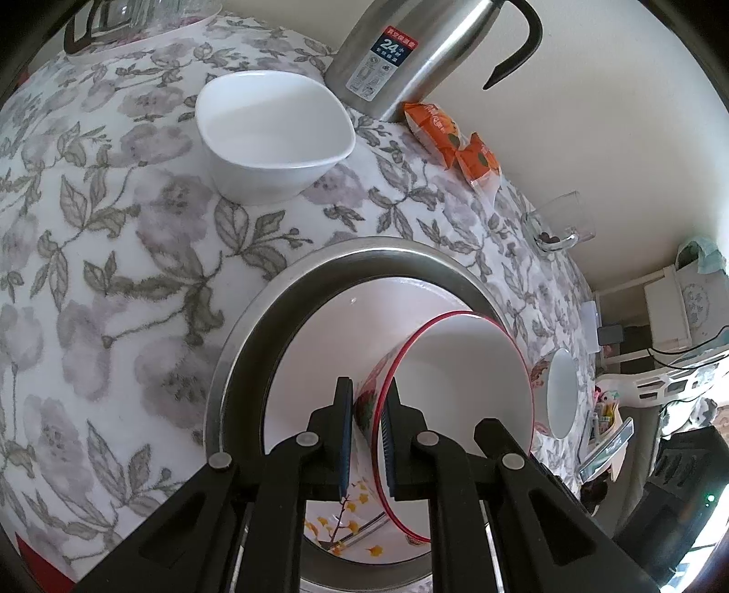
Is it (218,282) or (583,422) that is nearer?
(218,282)

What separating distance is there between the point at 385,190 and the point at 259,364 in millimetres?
207

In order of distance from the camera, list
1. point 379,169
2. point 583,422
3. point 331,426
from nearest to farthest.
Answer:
point 331,426, point 379,169, point 583,422

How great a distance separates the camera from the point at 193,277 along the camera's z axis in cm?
15.8

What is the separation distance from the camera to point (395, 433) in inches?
3.34

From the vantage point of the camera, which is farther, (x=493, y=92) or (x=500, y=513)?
(x=493, y=92)

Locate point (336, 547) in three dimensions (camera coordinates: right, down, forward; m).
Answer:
(-0.014, 0.124, 0.111)

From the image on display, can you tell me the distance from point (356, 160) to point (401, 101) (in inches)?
4.31

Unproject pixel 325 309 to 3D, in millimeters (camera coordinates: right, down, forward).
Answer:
(-20, -3, 143)

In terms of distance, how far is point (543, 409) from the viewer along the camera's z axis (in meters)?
0.244

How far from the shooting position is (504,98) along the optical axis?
31.0 centimetres

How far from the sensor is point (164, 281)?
0.482 feet

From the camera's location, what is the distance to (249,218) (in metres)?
0.184

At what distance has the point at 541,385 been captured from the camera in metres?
0.254

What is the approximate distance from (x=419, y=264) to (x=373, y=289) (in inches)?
1.51

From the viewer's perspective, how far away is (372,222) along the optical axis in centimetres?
23.8

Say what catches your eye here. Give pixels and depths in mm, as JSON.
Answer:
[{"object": "white plate", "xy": [319, 347], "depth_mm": 143}, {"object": "steel pan", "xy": [255, 319], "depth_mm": 120}, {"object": "plain white bowl", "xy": [274, 137], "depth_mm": 204}, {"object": "red-rimmed bowl", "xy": [460, 402], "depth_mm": 165}]

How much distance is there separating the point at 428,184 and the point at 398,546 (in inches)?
13.16
